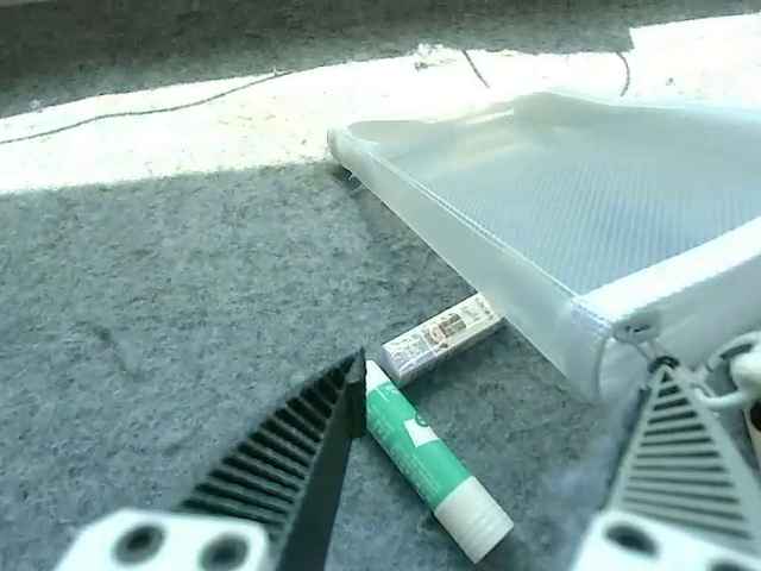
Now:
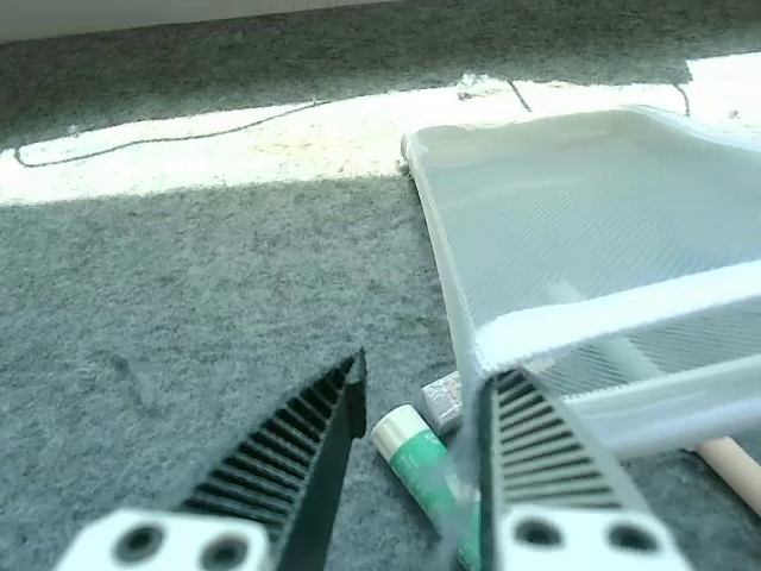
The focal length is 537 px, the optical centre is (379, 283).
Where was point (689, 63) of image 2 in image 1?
[631, 31]
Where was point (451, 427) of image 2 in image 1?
[409, 379]
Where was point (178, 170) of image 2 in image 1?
[144, 145]
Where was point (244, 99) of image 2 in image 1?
[205, 71]
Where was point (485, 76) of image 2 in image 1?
[440, 46]
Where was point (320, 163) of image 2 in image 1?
[283, 135]
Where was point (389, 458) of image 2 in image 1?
hidden
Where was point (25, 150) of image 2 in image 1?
out of view
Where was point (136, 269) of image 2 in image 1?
[111, 243]
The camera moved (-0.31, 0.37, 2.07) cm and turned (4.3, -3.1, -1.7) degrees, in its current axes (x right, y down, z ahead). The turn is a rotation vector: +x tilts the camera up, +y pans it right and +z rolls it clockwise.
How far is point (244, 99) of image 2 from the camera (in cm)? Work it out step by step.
Same point in image 1: (205, 71)
Lens distortion: small
Corrected for the turn = (205, 71) rotated by (-4.3, 3.1, 1.7) degrees = (246, 115)
Disparity in y = 115 − 99 = 16 px
Pixels from centre = 115 − 283 = -168 px
Depth = (focal length × move down − pixels from centre × move ahead) / disparity = (537 × 0.37 − (-168) × 2.07) / 16 = (198.69 − (-347.76)) / 16 = 546.45 / 16 = 34.2 cm
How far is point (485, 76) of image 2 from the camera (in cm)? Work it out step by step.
Same point in image 1: (440, 46)
Lens distortion: small
Corrected for the turn = (440, 46) rotated by (-4.3, 3.1, 1.7) degrees = (474, 93)
Disparity in y = 93 − 76 = 17 px
Pixels from centre = 93 − 283 = -190 px
Depth = (focal length × move down − pixels from centre × move ahead) / disparity = (537 × 0.37 − (-190) × 2.07) / 17 = (198.69 − (-393.3)) / 17 = 591.99 / 17 = 34.8 cm
